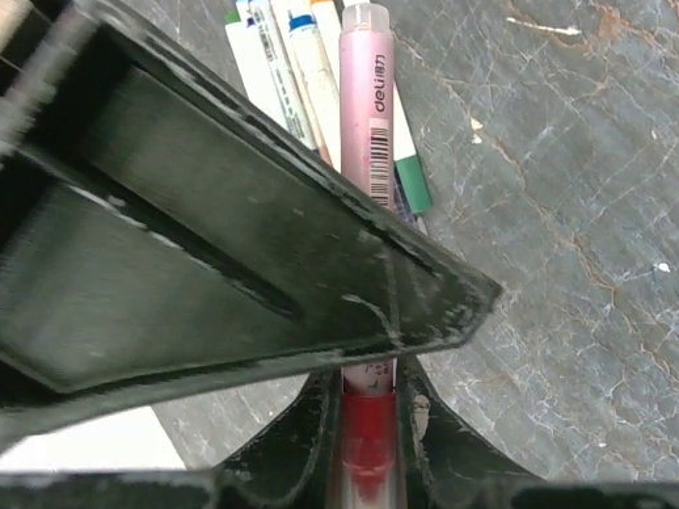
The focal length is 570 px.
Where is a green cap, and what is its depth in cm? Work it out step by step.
Pixel: (407, 167)
Opposite edges: (405, 158), (423, 211)
Span in pixels = √((423 - 405)² + (211 - 158)²) = 56 px
Real span ≈ 3.0 cm
Distance = focal length × real span / span in pixels = 570 × 3.0 / 56 = 30.5 cm
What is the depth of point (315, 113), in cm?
31.3
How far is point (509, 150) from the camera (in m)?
0.276
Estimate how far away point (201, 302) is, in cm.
9.8
